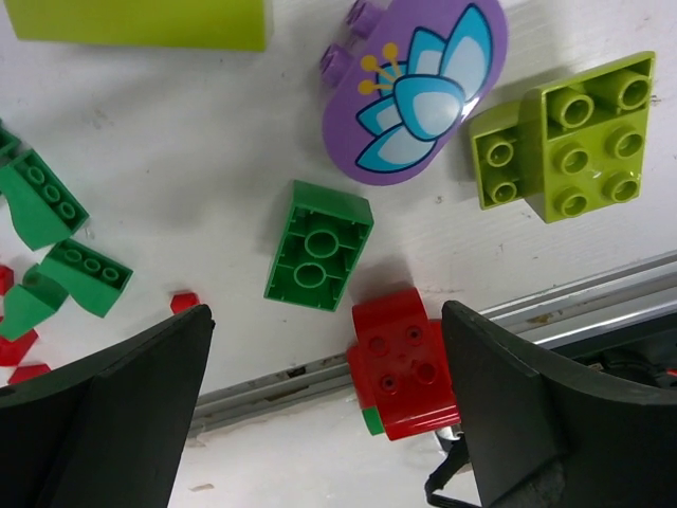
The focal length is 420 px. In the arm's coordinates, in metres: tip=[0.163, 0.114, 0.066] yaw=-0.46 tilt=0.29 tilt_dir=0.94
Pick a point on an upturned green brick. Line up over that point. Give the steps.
Upturned green brick: pixel (318, 247)
Spot straight below the gripper: (324, 270)
Offset right in the picture ≈ -0.002 m
Offset up in the picture ≈ 0.010 m
Picture right, in the arm's axes = (cos(yaw), sin(yaw)) = (cos(-0.46), sin(-0.46)) = (0.896, -0.444)
Picture up, in the arm's axes = (-sin(yaw), cos(yaw)) = (0.444, 0.896)
Move = offset right · picture right + offset up · picture up = -0.002 · (0.896, -0.444) + 0.010 · (0.444, 0.896) = (0.003, 0.010) m
Goal = tip + move = (0.163, 0.114) + (0.003, 0.010) = (0.166, 0.124) m
Length of the move = √(0.003² + 0.010²) = 0.010 m
Lined up to begin with (within 0.02 m)? 0.010 < 0.02, so yes
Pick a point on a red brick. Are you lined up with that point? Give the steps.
Red brick: pixel (402, 365)
Spot straight below the gripper: (324, 270)
Offset right in the picture ≈ 0.031 m
Offset up in the picture ≈ -0.037 m
Picture right, in the arm's axes = (cos(yaw), sin(yaw)) = (cos(-0.46), sin(-0.46)) = (0.896, -0.444)
Picture up, in the arm's axes = (-sin(yaw), cos(yaw)) = (0.444, 0.896)
Move = offset right · picture right + offset up · picture up = 0.031 · (0.896, -0.444) + (-0.037) · (0.444, 0.896) = (0.011, -0.047) m
Goal = tip + move = (0.163, 0.114) + (0.011, -0.047) = (0.174, 0.067) m
Length of the move = √(0.011² + (-0.047)²) = 0.048 m
Lined up (within 0.02 m)? 0.048 ≥ 0.02, so no
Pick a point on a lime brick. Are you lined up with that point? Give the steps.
Lime brick: pixel (566, 139)
Spot straight below the gripper: (324, 270)
Offset right in the picture ≈ 0.075 m
Offset up in the picture ≈ 0.057 m
Picture right, in the arm's axes = (cos(yaw), sin(yaw)) = (cos(-0.46), sin(-0.46)) = (0.896, -0.444)
Picture up, in the arm's axes = (-sin(yaw), cos(yaw)) = (0.444, 0.896)
Move = offset right · picture right + offset up · picture up = 0.075 · (0.896, -0.444) + 0.057 · (0.444, 0.896) = (0.093, 0.018) m
Goal = tip + move = (0.163, 0.114) + (0.093, 0.018) = (0.256, 0.132) m
Length of the move = √(0.093² + 0.018²) = 0.095 m
Lined up (within 0.02 m)? 0.095 ≥ 0.02, so no
